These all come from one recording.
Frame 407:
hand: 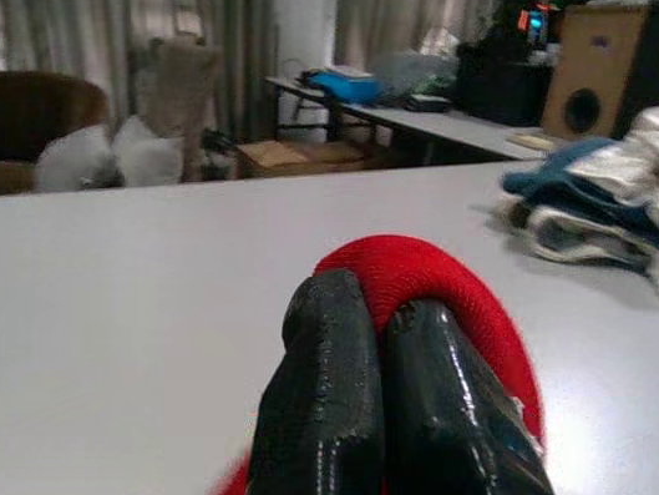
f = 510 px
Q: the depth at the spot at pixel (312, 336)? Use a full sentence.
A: The camera sees the spot at pixel (312, 336) at a depth of 0.071 m.
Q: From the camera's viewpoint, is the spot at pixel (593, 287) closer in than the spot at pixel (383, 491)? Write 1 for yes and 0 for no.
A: 0
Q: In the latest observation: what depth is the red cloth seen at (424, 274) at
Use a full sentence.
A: The camera sees the red cloth seen at (424, 274) at a depth of 0.083 m.
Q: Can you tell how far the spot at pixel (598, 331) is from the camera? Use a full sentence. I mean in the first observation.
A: The camera is separated from the spot at pixel (598, 331) by 0.452 m.
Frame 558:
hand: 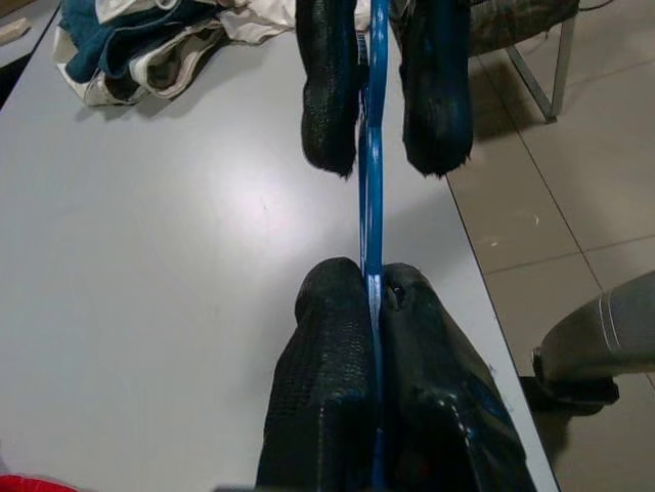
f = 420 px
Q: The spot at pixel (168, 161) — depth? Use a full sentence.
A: The spot at pixel (168, 161) is at a depth of 0.467 m.
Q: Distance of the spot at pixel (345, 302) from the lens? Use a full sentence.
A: The distance from the camera to the spot at pixel (345, 302) is 0.073 m.
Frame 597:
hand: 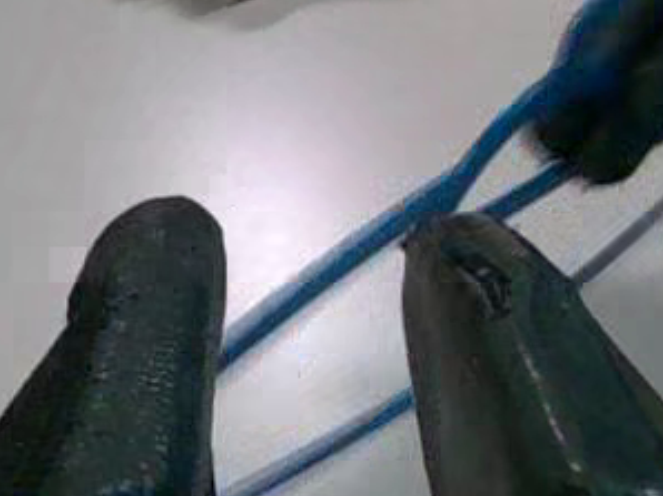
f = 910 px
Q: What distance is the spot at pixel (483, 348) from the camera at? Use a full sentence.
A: In this image, the depth of the spot at pixel (483, 348) is roughly 0.076 m.
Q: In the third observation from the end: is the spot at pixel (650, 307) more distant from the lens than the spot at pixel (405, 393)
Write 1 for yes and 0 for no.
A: 1
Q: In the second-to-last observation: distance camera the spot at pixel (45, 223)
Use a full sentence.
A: The range from the camera to the spot at pixel (45, 223) is 0.492 m.
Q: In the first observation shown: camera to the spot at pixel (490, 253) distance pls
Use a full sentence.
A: The camera is separated from the spot at pixel (490, 253) by 0.598 m.
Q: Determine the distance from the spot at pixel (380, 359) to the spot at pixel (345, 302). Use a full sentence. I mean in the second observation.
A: distance from the spot at pixel (380, 359) to the spot at pixel (345, 302) is roughly 0.012 m
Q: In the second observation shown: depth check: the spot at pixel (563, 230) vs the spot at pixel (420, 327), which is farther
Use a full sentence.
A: Comparing how far the spot at pixel (563, 230) and the spot at pixel (420, 327) are from the camera, the farther is the spot at pixel (563, 230).
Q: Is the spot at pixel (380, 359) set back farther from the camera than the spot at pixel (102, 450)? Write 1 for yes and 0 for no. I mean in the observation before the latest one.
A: 0
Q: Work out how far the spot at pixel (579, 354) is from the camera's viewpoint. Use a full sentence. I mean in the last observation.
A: Looking through the camera, the spot at pixel (579, 354) is about 0.072 m away.
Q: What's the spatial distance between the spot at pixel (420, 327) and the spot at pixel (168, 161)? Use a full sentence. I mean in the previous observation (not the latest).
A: The actual distance between the spot at pixel (420, 327) and the spot at pixel (168, 161) is close to 0.458 m.
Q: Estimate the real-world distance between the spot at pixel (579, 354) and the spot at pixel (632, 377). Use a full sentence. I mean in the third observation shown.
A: Measured point to point, the spot at pixel (579, 354) and the spot at pixel (632, 377) are 0.004 m apart.
